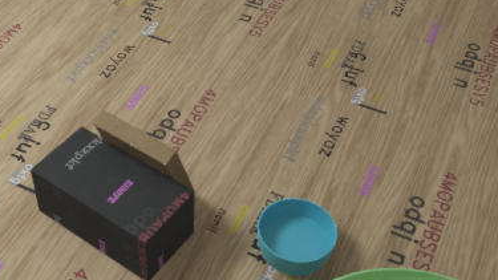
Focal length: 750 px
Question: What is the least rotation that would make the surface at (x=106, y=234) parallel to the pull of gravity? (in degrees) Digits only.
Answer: 0

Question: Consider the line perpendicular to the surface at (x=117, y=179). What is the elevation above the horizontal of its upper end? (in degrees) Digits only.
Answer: 90

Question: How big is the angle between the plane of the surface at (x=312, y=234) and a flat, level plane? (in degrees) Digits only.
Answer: 0

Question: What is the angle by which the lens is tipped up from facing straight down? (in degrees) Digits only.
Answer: 44

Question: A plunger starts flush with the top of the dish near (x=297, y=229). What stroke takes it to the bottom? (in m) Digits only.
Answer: 0.016

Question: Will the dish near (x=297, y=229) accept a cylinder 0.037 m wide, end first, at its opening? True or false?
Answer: true

